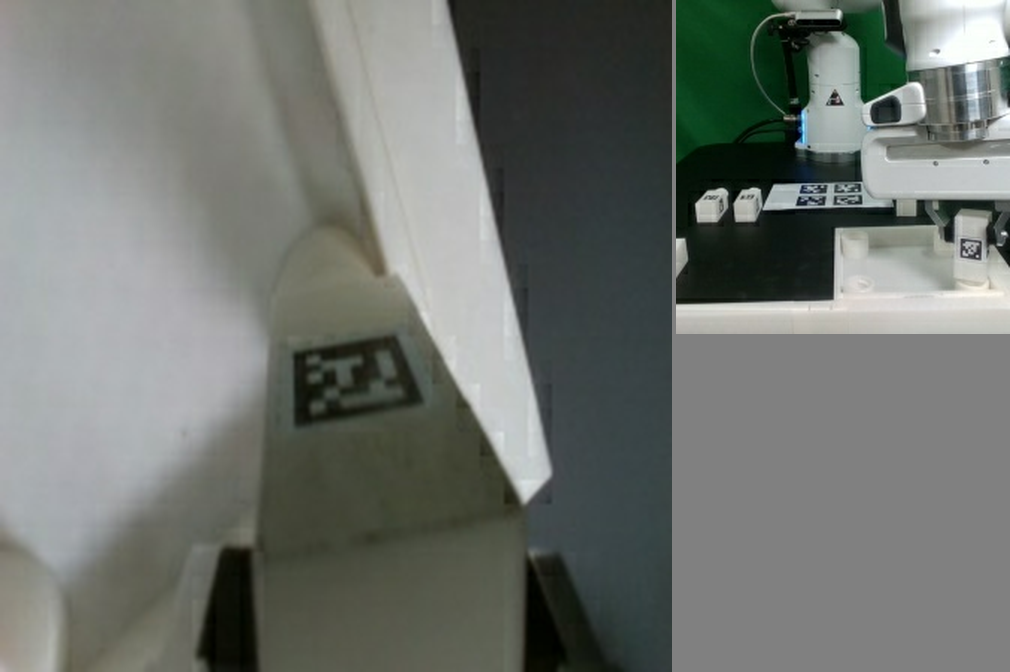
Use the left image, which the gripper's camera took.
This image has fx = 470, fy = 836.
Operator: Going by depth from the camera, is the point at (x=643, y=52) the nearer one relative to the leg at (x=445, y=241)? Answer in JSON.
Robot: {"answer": false}
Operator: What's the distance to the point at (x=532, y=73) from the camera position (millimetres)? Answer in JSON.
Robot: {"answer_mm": 145}
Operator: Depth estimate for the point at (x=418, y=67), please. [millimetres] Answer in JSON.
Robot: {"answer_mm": 111}
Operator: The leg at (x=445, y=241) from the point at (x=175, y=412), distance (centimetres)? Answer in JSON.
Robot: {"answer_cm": 8.8}
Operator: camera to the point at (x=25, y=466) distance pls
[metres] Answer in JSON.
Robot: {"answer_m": 0.147}
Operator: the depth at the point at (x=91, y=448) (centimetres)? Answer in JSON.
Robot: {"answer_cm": 14.8}
